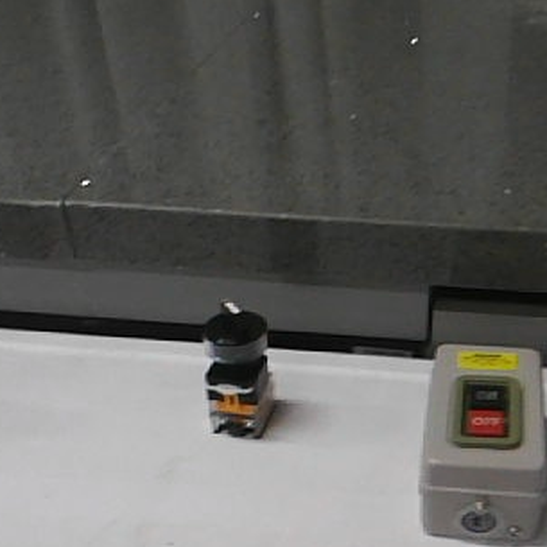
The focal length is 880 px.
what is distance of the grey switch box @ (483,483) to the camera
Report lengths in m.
0.407 m
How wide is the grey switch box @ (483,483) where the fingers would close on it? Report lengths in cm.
5.6 cm
